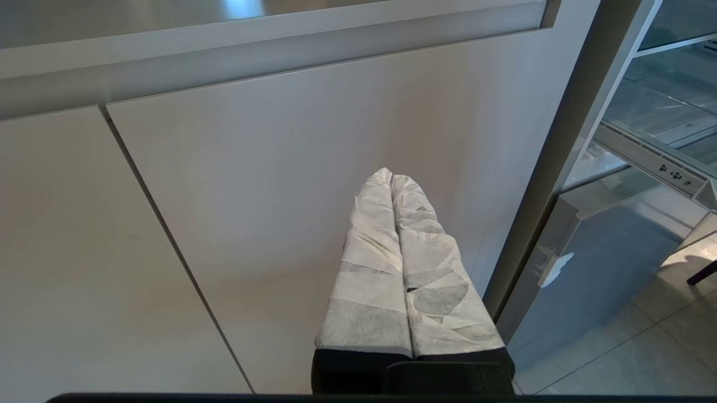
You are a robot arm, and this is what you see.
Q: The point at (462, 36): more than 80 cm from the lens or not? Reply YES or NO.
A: NO.
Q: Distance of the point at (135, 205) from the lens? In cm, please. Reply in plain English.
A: The point at (135, 205) appears at a camera distance of 32.9 cm.
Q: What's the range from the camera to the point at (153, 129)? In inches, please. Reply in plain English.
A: The range from the camera to the point at (153, 129) is 11.5 in.
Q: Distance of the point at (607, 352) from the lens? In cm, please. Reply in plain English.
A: The depth of the point at (607, 352) is 115.1 cm.
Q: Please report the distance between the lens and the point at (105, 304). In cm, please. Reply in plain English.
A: The z-distance from the camera to the point at (105, 304) is 38.6 cm.
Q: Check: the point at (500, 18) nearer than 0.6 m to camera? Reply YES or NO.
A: YES.
